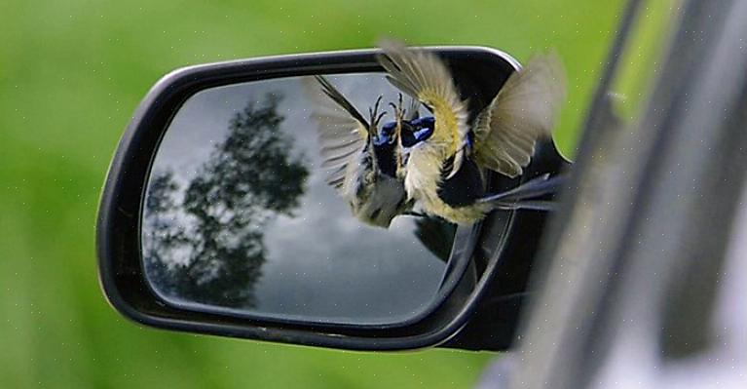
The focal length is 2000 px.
(1) What's the depth to the mirror glass near (279, 213)? Reply in plain English.
Solution: The mirror glass near (279, 213) sits about 1077mm away.
(2) What's the depth to the black mirror housing near (470, 257)? Reply in plain English.
Solution: The black mirror housing near (470, 257) sits about 991mm away.
(3) What's the depth to the car side mirror near (288, 218)? Reply in plain English.
Solution: The car side mirror near (288, 218) sits about 1075mm away.
(4) What's the depth to pixel (606, 135)? Reply in plain English.
Solution: Pixel (606, 135) sits about 769mm away.
